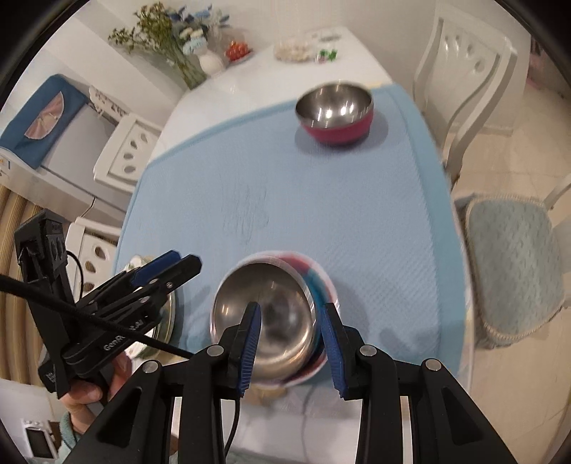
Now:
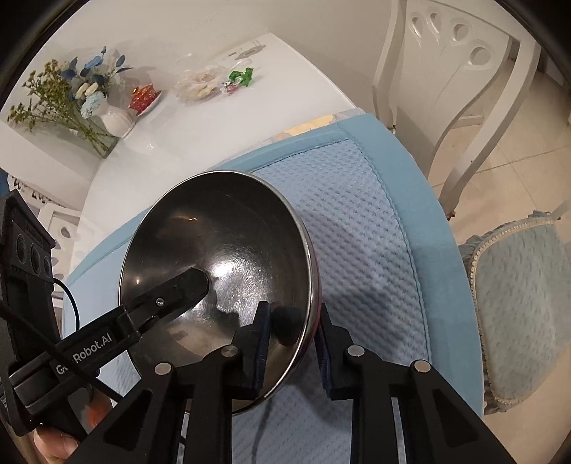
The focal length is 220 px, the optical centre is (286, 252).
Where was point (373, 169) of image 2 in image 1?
[394, 102]
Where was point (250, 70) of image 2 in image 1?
[335, 51]
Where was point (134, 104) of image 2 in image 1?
[230, 53]
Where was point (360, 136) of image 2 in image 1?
[391, 92]
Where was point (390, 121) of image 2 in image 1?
[423, 107]
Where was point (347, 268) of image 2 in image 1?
[380, 126]
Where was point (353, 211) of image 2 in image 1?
[384, 112]
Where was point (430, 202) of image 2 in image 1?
[415, 114]
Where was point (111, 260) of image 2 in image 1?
[228, 132]
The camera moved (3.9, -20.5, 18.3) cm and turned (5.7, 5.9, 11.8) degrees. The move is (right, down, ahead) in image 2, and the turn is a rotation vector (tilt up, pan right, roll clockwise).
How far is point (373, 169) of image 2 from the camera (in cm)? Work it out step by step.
Same point in image 1: (394, 102)
Lens distortion: too large to triangulate
Estimated depth ≈ 14.5 cm
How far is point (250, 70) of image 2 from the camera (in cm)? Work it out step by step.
Same point in image 1: (335, 51)
Lens distortion: too large to triangulate
Estimated depth ≈ 27.5 cm
